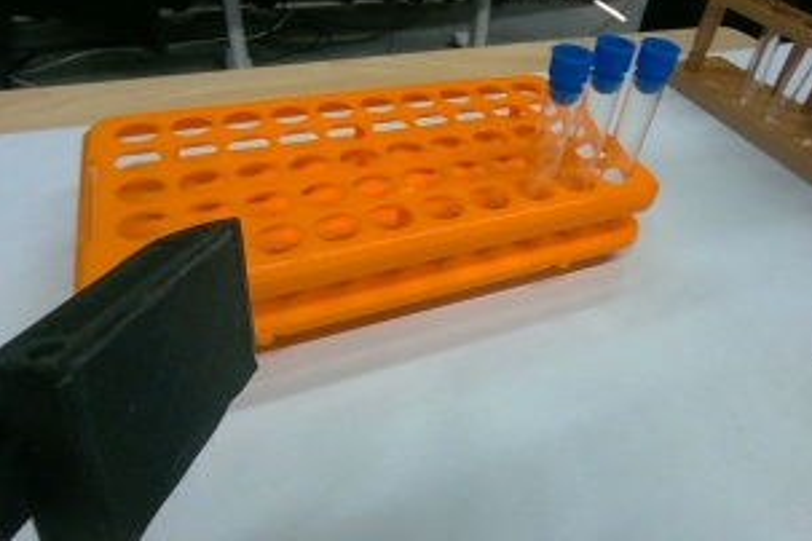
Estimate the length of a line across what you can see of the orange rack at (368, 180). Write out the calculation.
Physical size ≈ 24.2 cm
Edges: (80, 242), (656, 182)
Size in pixels = sqrt((656 - 80)^2 + (242 - 182)^2) = 579 px
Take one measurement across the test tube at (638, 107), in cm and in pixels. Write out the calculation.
Physical size ≈ 6.6 cm
Edges: (611, 180), (664, 39)
Size in pixels = sqrt((664 - 611)^2 + (180 - 39)^2) = 151 px
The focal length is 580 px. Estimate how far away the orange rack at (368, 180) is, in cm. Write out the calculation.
Depth = focal length * physical size / size in pixels = 580 * 24.2 / 579 = 24.2 cm
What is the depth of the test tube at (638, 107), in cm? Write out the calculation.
Depth = focal length * physical size / size in pixels = 580 * 6.6 / 151 = 25.4 cm
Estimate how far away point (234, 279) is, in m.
0.08
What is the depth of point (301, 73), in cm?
46.9
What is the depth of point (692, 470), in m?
0.22
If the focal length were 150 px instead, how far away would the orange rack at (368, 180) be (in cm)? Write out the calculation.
Depth = focal length * physical size / size in pixels = 150 * 24.2 / 579 = 6.3 cm
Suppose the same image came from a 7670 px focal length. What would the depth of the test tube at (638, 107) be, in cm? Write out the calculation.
Depth = focal length * physical size / size in pixels = 7670 * 6.6 / 151 = 335.2 cm
